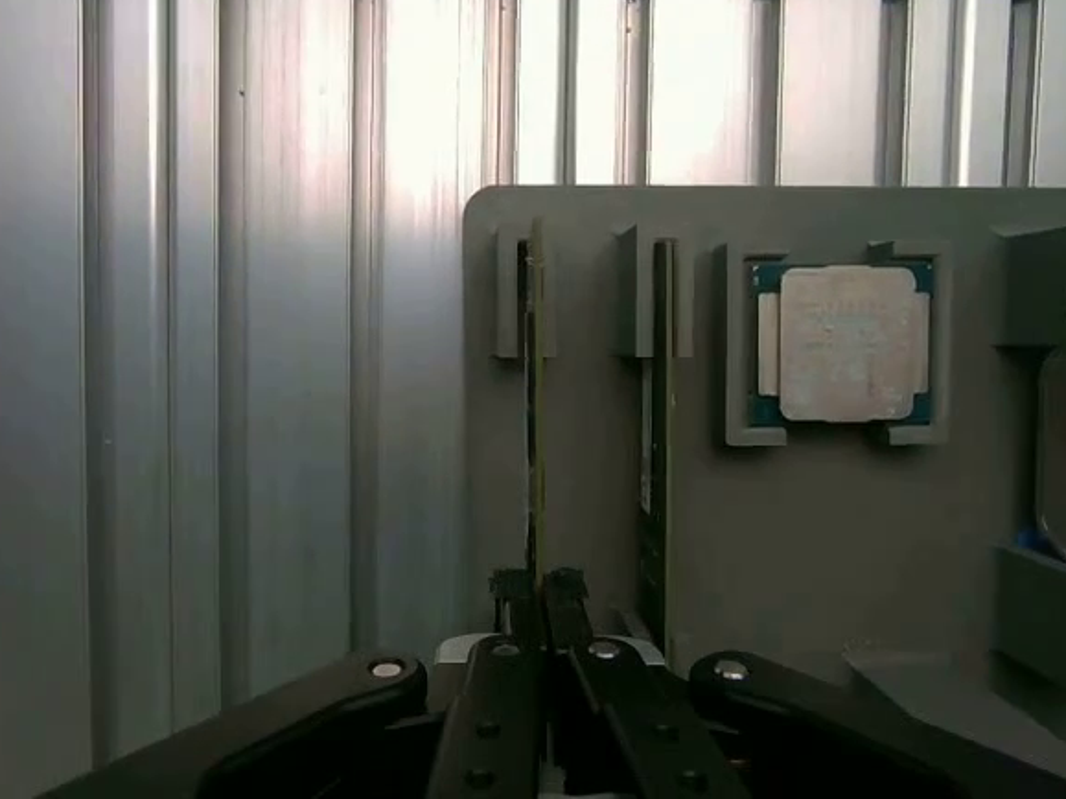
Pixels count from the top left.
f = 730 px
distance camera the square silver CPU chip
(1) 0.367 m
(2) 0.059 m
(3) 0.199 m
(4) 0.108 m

3

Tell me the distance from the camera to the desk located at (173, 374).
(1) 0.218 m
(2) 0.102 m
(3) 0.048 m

1

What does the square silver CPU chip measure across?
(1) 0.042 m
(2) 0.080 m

1

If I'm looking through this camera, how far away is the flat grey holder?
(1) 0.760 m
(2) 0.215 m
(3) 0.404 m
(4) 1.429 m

2

